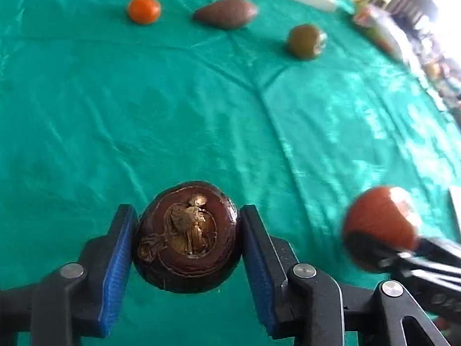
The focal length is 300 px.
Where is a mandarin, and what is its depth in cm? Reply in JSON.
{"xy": [144, 9], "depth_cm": 28.6}
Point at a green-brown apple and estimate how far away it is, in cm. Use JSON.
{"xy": [306, 41], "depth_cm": 34.0}
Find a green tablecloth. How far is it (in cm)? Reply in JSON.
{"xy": [72, 114], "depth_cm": 21.2}
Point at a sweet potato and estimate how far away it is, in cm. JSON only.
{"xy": [225, 14], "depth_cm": 32.1}
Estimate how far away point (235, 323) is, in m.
0.162
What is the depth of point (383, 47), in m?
0.537
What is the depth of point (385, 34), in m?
0.518
